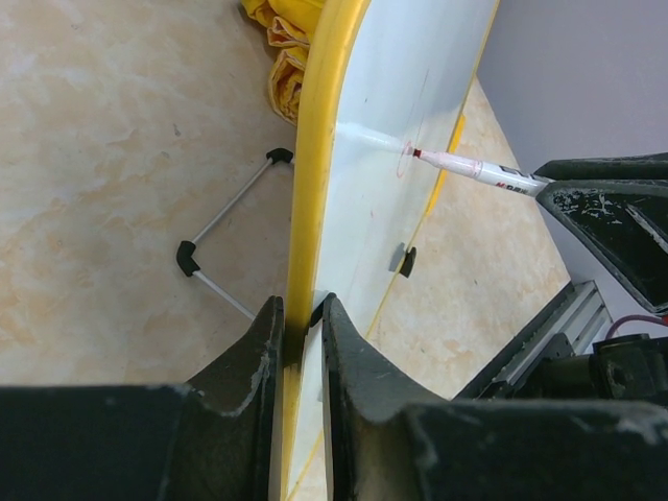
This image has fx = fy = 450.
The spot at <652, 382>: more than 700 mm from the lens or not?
Nope
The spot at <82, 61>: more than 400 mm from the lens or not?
Nope
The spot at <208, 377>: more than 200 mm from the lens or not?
Nope
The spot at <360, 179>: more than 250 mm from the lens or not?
Nope
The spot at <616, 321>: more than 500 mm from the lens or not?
Yep
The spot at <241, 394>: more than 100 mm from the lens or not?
Nope
